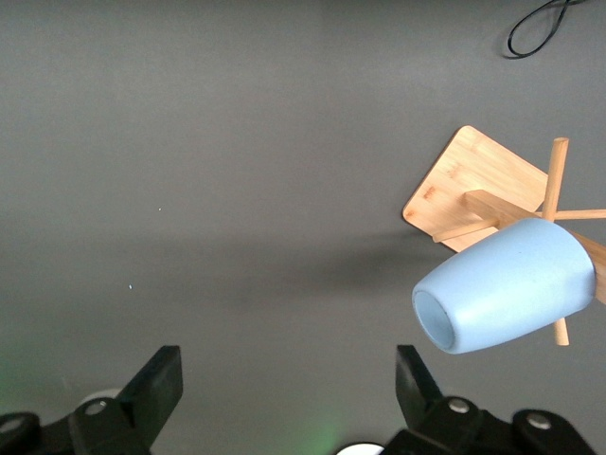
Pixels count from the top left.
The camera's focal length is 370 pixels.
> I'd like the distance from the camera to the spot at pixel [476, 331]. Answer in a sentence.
The camera is 9.9 inches from the spot at pixel [476, 331].
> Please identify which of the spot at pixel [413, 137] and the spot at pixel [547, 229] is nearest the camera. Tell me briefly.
The spot at pixel [547, 229], by the look of it.
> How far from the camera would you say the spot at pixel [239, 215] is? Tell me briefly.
Close to 23.5 inches.
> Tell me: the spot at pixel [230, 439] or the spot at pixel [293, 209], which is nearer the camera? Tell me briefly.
Should be the spot at pixel [293, 209].
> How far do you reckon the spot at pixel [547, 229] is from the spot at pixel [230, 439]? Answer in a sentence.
It comes to 27.0 inches.
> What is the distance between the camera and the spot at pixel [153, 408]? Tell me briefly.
5.0 inches from the camera.
